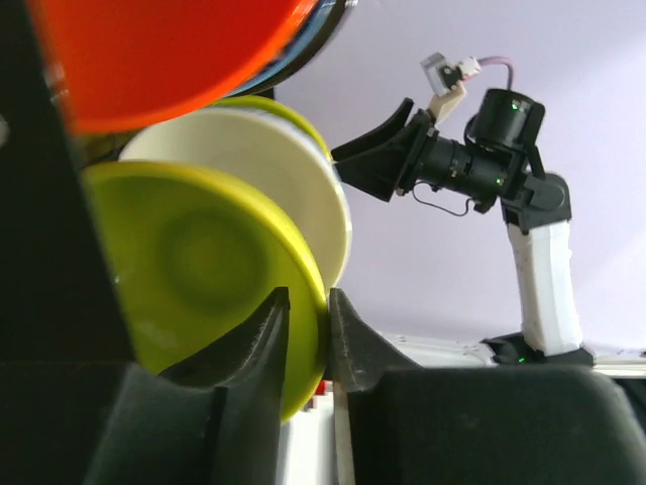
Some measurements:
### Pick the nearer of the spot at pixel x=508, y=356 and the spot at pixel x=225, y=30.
the spot at pixel x=225, y=30

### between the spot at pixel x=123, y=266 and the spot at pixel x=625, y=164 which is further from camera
the spot at pixel x=625, y=164

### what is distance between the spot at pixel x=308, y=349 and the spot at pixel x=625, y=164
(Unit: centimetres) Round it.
85 cm

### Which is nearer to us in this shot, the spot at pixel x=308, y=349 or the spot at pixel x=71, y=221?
the spot at pixel x=71, y=221

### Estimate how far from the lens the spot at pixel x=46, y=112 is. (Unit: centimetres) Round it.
6 cm

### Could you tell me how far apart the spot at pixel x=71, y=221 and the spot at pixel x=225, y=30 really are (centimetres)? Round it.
5 cm

